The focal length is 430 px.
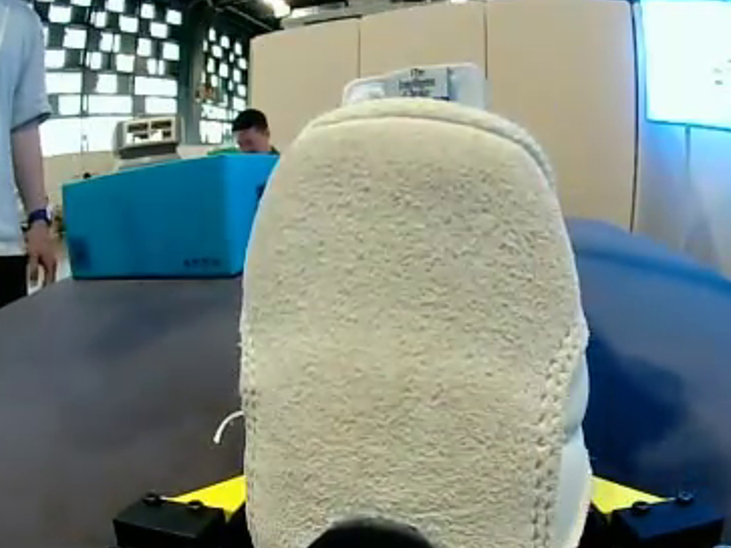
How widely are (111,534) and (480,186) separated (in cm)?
16.8

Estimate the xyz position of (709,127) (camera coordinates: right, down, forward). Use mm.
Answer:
(1511, -719, 1376)

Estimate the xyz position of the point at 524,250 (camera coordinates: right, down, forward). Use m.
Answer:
(0.025, -0.004, 0.064)

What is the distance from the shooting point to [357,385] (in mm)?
64

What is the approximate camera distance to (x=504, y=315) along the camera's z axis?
0.206 ft

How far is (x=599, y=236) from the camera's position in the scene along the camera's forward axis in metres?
0.712

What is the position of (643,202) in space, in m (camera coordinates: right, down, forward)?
(1.423, -0.409, 1.856)

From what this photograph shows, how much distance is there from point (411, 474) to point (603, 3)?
8.220 feet

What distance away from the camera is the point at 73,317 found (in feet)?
1.201

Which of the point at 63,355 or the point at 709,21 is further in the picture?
the point at 709,21

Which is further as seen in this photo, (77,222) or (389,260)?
(77,222)

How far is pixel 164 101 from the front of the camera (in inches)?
234.43

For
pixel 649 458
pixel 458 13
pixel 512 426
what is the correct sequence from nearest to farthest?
pixel 512 426 → pixel 649 458 → pixel 458 13

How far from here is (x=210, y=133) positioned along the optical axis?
6195 millimetres

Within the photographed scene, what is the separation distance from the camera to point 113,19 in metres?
4.799

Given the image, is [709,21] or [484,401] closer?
[484,401]

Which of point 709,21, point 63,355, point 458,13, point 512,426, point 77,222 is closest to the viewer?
point 512,426

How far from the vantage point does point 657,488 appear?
124mm

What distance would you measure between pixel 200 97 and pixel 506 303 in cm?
713.2

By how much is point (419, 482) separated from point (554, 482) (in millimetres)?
22

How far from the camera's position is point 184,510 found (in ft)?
0.244

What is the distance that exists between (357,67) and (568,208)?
1.482 metres

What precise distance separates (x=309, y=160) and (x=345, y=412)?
1.63 inches
